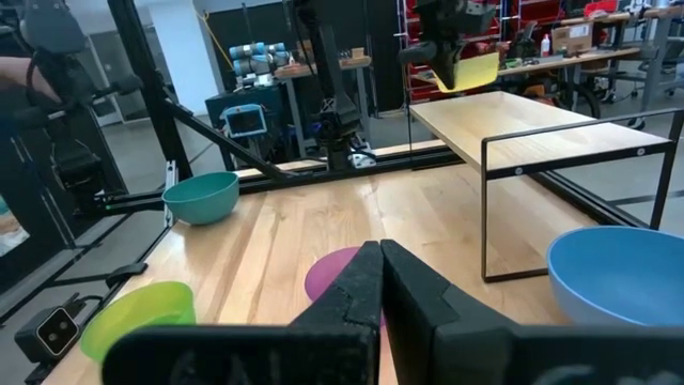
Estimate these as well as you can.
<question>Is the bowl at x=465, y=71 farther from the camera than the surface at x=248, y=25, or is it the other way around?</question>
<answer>The surface at x=248, y=25.</answer>
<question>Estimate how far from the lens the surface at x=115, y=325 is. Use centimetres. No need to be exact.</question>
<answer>About 41 cm.</answer>
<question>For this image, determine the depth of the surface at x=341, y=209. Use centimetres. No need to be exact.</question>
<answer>About 66 cm.</answer>
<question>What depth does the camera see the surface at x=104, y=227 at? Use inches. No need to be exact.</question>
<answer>About 119 in.</answer>
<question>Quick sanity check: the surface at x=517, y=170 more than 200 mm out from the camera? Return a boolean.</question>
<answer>True</answer>
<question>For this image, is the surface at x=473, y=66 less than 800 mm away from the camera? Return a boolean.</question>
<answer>True</answer>
